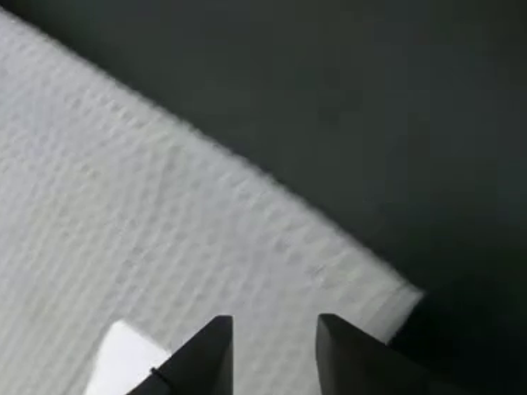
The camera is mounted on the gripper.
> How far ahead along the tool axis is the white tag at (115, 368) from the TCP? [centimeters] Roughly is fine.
7 centimeters
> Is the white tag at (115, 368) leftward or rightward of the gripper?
left
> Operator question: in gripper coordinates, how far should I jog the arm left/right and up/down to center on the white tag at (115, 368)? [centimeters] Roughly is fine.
6 centimeters to the left / 6 centimeters down
